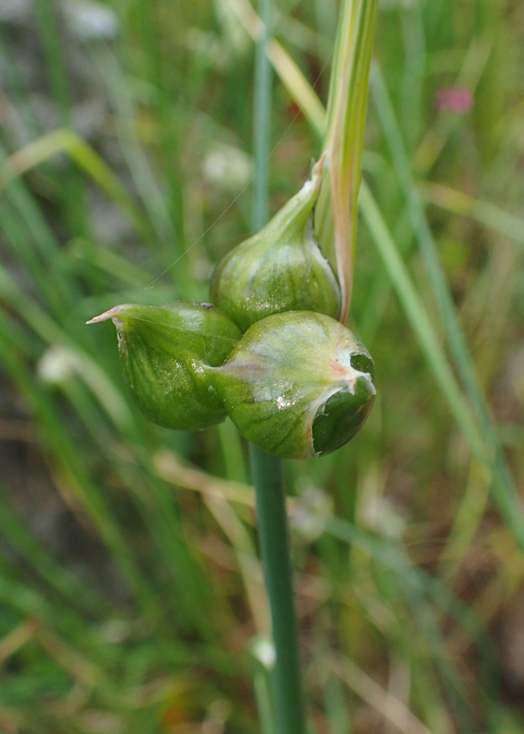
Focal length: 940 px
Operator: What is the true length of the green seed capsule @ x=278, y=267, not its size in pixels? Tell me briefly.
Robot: I'd put the green seed capsule @ x=278, y=267 at 1.3 cm.
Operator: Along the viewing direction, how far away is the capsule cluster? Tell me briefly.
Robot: I'd say 6.0 cm.
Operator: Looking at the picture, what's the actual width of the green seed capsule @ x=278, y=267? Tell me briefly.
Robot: 0.8 cm, roughly.
